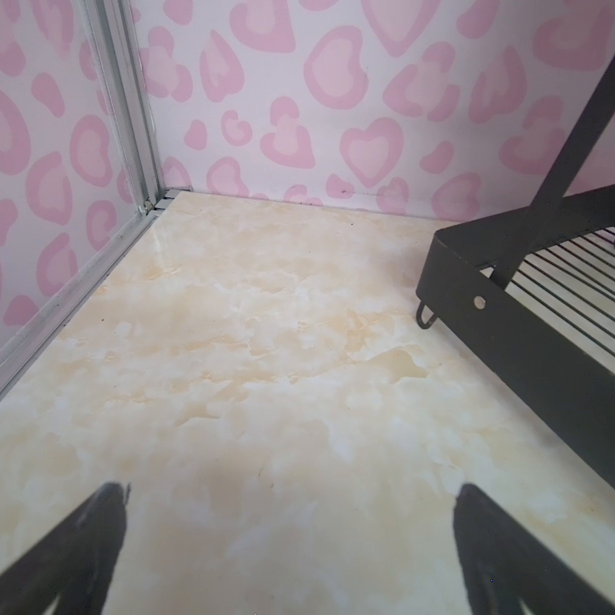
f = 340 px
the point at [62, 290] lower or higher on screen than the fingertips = Higher.
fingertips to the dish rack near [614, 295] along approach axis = 21.0 cm.
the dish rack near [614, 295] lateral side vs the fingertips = Right.
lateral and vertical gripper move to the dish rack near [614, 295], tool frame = Right 28.8 cm, then down 4.0 cm.
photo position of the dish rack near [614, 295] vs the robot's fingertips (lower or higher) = Higher.
